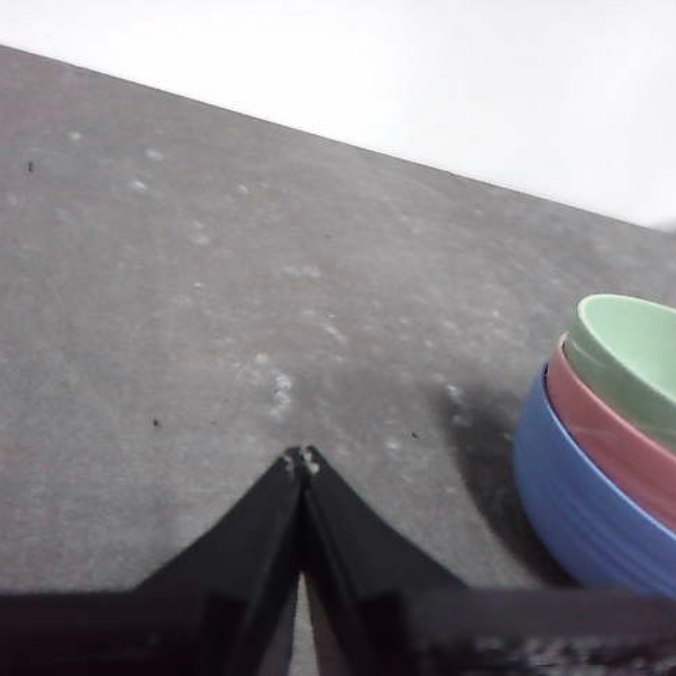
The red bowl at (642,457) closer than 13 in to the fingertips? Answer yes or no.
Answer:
Yes.
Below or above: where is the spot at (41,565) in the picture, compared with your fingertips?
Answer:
In the picture, the spot at (41,565) is below the fingertips.
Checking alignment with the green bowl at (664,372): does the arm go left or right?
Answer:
Compared with the jaws, the green bowl at (664,372) is off to the right.
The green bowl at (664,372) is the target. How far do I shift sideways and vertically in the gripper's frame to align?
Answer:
To line the gripper up with the green bowl at (664,372) in its own frame, it should move 7.9 in right and 2.8 in down.
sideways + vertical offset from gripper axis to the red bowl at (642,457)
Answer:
Aligning the claw with the red bowl at (642,457) in gripper coordinates takes 5.2 in right and 2.3 in down.
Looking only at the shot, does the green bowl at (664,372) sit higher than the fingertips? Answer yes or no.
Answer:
Yes.
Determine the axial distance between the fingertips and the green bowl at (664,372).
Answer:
In the gripper's forward direction, the gap from the tips to the green bowl at (664,372) measures 8.8 in.
